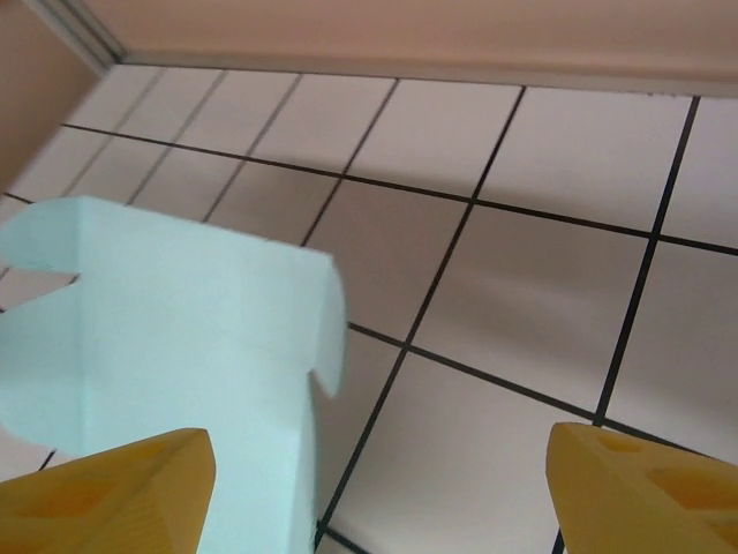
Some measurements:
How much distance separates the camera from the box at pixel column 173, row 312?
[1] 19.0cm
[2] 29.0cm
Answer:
1
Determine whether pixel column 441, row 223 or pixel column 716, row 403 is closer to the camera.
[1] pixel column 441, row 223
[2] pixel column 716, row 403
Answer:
2
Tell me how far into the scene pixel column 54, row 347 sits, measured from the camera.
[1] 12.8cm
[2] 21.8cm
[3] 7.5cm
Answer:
2
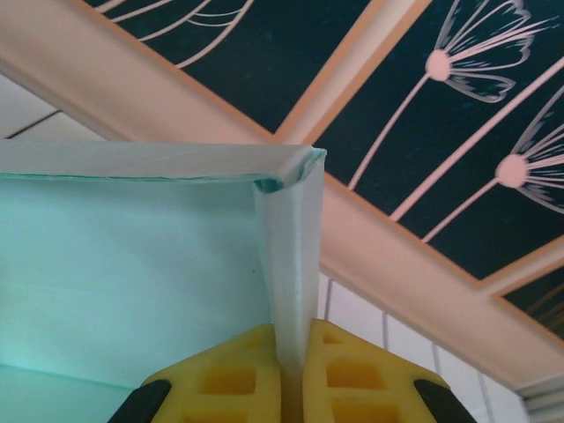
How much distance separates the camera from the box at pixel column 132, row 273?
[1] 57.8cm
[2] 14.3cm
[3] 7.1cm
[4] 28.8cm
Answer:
2
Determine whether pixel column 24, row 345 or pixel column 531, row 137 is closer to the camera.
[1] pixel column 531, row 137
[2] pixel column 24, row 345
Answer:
2
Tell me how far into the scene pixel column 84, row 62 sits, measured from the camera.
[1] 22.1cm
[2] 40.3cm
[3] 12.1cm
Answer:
2
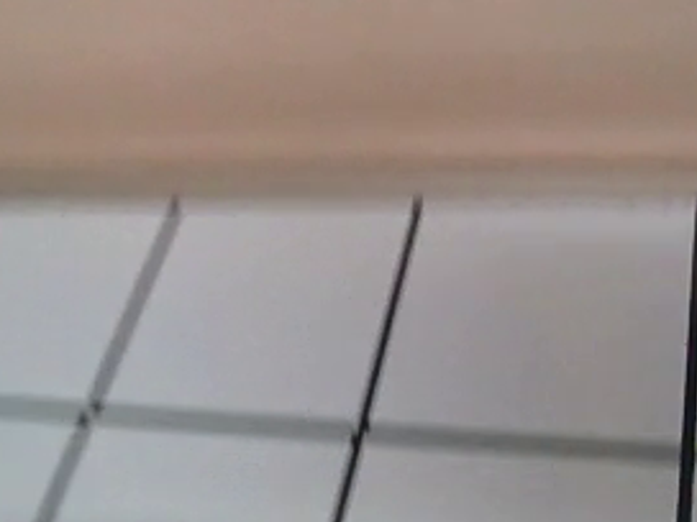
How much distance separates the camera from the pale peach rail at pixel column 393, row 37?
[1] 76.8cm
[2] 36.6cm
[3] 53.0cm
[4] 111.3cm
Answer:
2
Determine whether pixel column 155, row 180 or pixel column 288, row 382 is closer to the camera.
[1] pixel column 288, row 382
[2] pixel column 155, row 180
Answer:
1
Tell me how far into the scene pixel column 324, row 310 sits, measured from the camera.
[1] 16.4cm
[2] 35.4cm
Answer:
2
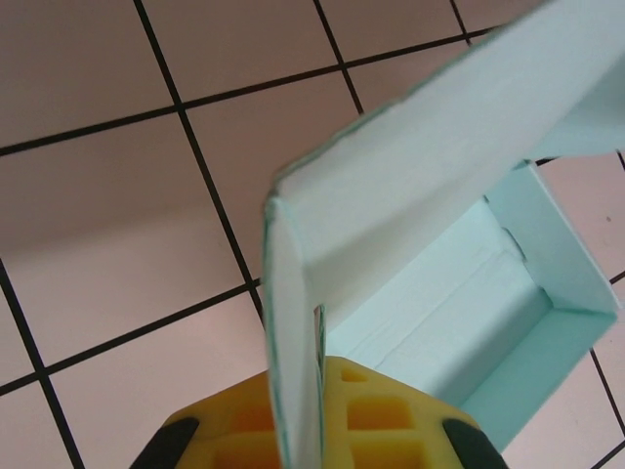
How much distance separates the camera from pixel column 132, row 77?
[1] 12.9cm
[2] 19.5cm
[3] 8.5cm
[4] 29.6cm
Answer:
2
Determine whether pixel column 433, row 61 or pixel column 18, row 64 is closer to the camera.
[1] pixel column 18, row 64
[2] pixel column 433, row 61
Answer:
1
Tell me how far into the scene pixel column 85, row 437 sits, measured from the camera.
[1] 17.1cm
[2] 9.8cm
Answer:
1
